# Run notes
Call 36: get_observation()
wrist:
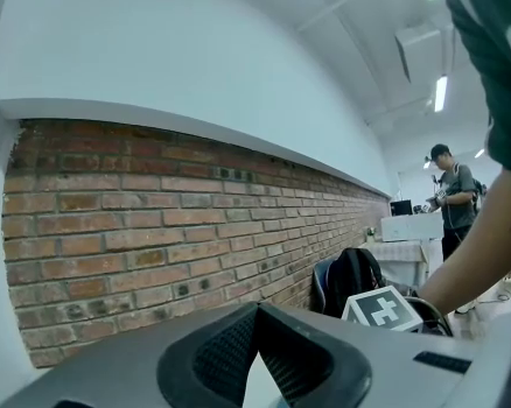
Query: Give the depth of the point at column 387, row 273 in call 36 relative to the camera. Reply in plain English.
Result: Its depth is about 4.6 feet.
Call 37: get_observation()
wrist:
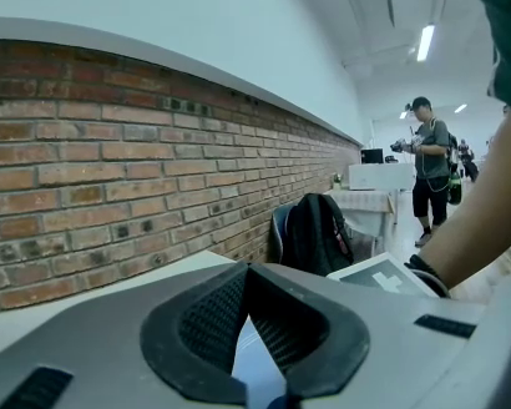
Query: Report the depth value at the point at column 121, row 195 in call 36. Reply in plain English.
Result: About 1.4 feet from the camera.
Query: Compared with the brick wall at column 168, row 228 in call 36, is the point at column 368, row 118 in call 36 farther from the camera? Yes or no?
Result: yes
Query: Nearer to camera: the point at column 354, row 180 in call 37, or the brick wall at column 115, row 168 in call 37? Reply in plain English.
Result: The brick wall at column 115, row 168 in call 37.
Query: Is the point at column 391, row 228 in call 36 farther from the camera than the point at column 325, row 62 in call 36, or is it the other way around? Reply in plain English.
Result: The point at column 325, row 62 in call 36, by depth.
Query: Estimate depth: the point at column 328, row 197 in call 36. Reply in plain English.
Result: The point at column 328, row 197 in call 36 sits about 4.4 feet away.
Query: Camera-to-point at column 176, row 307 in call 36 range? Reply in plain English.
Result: 1.5 feet from the camera.
